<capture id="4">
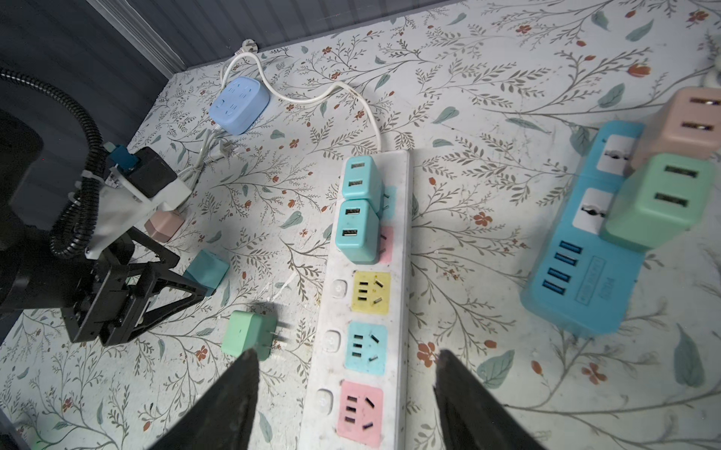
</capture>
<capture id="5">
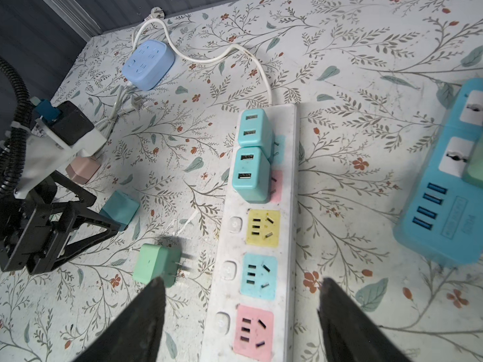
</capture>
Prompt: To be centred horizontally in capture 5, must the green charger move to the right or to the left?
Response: right

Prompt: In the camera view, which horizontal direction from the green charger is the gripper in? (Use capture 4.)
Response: right

